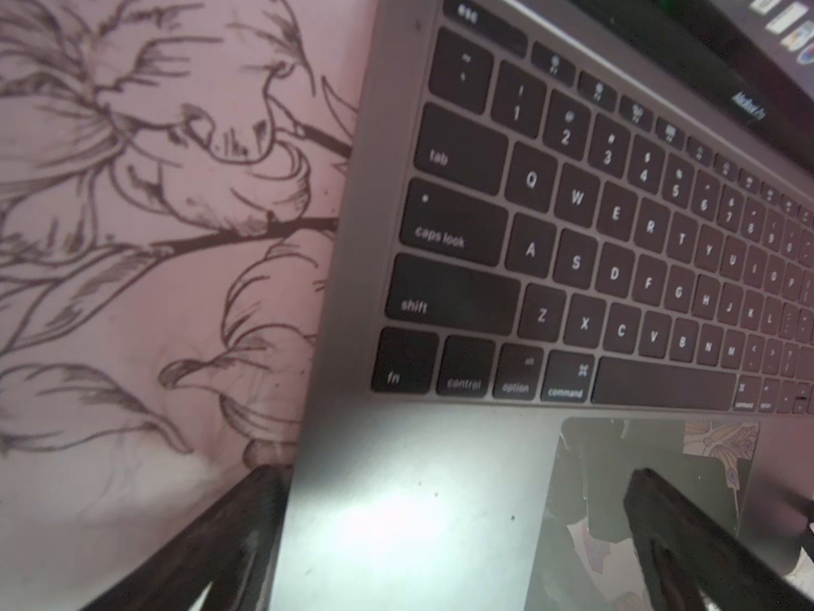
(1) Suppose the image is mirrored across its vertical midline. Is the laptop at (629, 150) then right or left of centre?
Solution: left
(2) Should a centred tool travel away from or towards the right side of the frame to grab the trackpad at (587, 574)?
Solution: towards
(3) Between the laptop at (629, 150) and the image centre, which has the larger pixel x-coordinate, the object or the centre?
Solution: the object
